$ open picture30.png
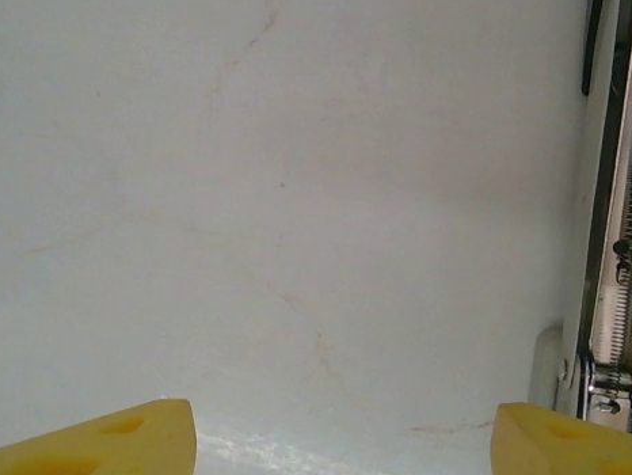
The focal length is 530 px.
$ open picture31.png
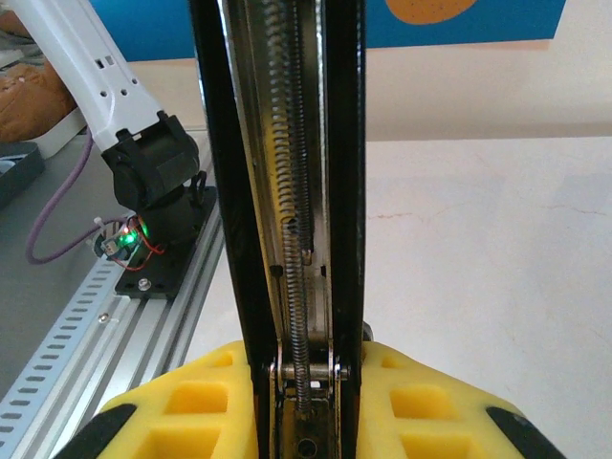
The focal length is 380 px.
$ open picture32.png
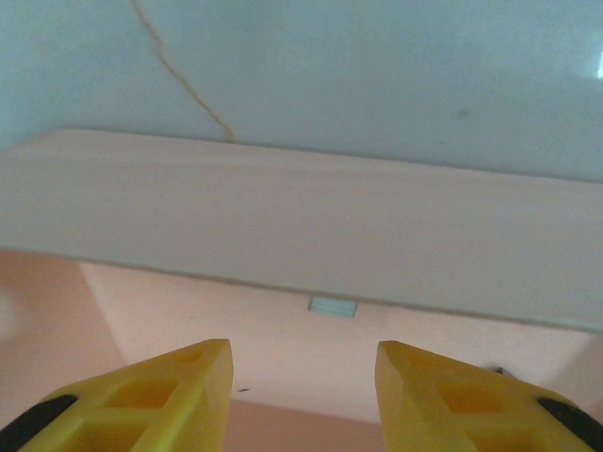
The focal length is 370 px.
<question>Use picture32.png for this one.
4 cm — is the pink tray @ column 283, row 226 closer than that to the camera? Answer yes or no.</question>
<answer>No.</answer>
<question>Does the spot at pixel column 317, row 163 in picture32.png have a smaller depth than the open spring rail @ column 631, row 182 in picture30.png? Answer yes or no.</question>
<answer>Yes.</answer>
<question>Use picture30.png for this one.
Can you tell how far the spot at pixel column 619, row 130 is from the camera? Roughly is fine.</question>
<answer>13 cm.</answer>
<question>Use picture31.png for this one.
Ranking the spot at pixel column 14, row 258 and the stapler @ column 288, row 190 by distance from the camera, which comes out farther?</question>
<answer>The spot at pixel column 14, row 258.</answer>
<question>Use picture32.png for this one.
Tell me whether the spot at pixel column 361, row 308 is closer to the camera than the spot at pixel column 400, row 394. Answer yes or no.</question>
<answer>No.</answer>
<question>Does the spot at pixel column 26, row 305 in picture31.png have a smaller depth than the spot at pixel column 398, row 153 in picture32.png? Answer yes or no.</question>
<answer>No.</answer>
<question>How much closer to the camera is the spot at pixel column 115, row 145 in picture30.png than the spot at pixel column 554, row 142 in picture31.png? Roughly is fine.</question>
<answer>38 cm.</answer>
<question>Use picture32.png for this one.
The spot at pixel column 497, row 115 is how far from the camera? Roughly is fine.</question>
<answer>7 cm.</answer>
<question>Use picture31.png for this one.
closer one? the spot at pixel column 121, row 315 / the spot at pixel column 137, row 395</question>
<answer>The spot at pixel column 137, row 395.</answer>
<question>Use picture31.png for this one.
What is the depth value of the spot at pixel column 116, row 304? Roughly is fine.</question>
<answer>40 cm.</answer>
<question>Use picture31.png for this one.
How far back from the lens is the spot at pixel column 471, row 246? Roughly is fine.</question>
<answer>43 cm.</answer>
